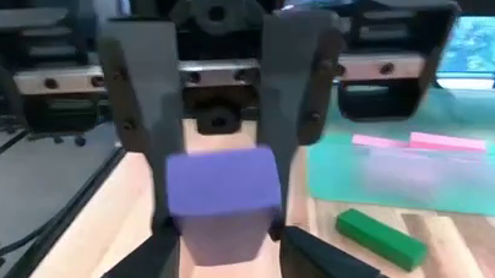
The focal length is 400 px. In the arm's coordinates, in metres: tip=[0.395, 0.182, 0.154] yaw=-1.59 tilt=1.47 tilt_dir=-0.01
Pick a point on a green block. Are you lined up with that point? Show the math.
Green block: at (376, 235)
Spot straight below the gripper: (238, 240)
Error right in the image ≈ 0.130 m
Error up in the image ≈ 0.187 m
Image right, in the arm's axes = (cos(yaw), sin(yaw)) = (cos(-1.59), sin(-1.59)) = (-0.019, -1.000)
Image up, in the arm's axes = (-sin(yaw), cos(yaw)) = (1.000, -0.019)
Move = error right × image right + error up × image up = 0.130 × (-0.019, -1.000) + 0.187 × (1.000, -0.019) = (0.185, -0.134) m
New position = tip + move = (0.395, 0.182) + (0.185, -0.134) = (0.580, 0.048) m
Length of the move = √(0.185² + (-0.134)²) = 0.228 m
Lined up (within 0.02 m)? 0.228 ≥ 0.02, so no
